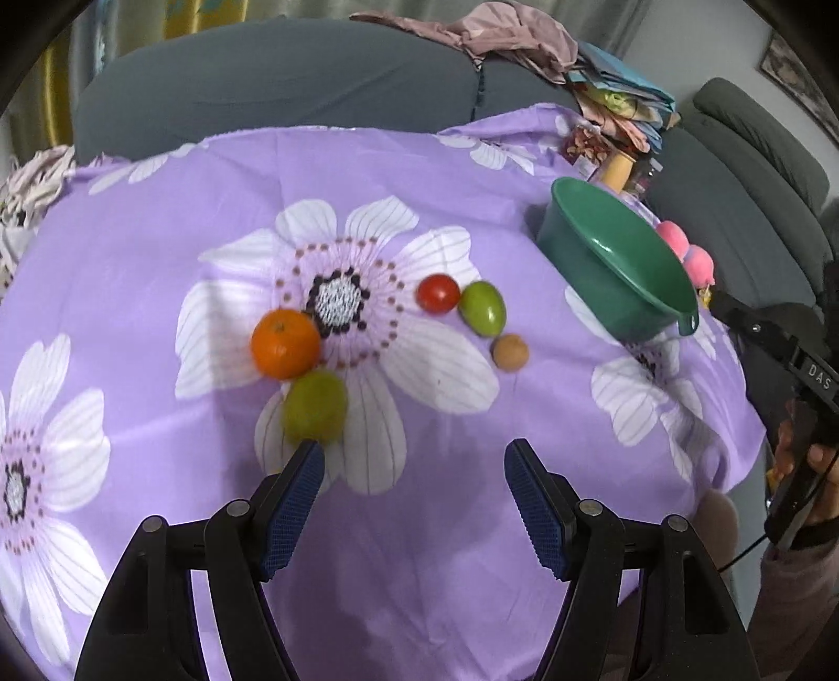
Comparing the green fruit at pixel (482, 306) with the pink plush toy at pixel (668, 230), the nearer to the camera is the green fruit.
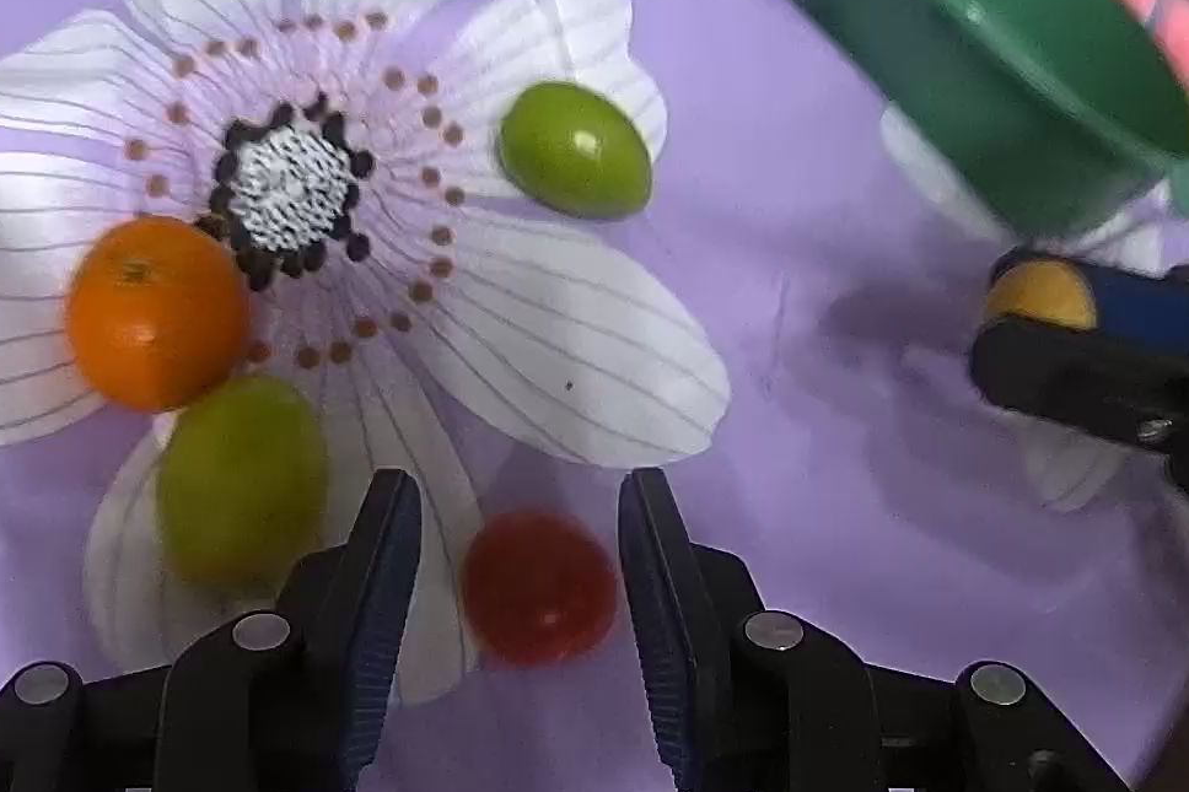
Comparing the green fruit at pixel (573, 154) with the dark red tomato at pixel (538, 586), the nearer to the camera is the dark red tomato.
